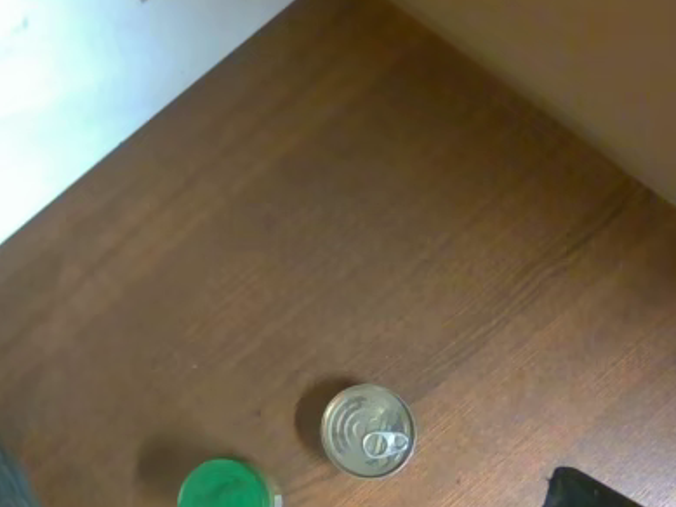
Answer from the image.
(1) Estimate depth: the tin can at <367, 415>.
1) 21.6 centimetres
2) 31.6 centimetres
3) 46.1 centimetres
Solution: 3) 46.1 centimetres
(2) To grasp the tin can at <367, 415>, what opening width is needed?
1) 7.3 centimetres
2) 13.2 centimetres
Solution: 1) 7.3 centimetres
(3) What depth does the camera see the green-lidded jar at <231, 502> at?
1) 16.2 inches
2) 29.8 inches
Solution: 1) 16.2 inches
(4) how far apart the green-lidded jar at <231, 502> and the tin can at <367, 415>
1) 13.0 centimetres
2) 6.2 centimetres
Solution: 1) 13.0 centimetres
